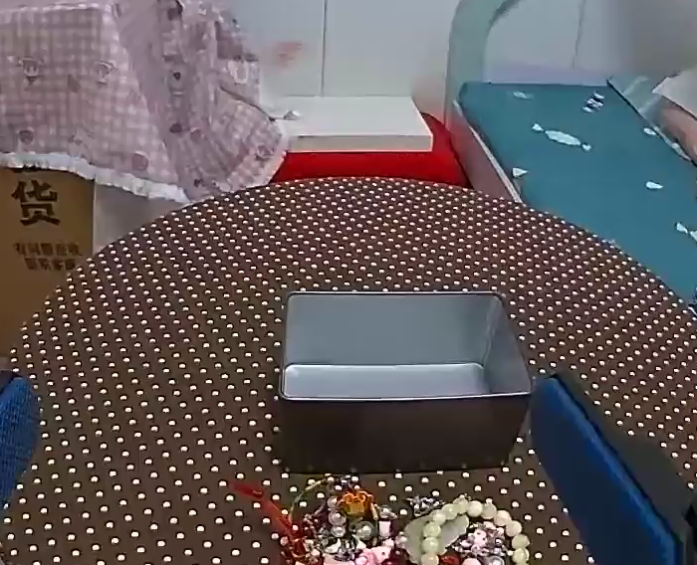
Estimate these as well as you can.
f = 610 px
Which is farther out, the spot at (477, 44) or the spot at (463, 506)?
spot at (477, 44)
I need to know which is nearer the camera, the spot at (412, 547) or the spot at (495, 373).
spot at (412, 547)
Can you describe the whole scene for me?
The view looks across a round table with a brown and white dotted cover, with blue gripper parts showing at both sides. Behind the table are a pink checked cloth draped over something on the left, a white flat surface above something red in the middle, and a teal surface with white fish-like shapes on the right. A brown cardboard box with Chinese writing is partly visible at the left.
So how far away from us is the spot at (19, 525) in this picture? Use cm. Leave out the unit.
30
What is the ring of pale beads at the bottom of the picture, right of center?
It looks like a beaded bracelet.
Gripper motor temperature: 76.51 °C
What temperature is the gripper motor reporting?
The gripper motor is reporting 76.51 °C.
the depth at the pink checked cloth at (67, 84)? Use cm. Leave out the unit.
96
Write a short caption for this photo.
An empty metal tin and a pile of beaded jewelry sit on a round table with a polka-dot cover.
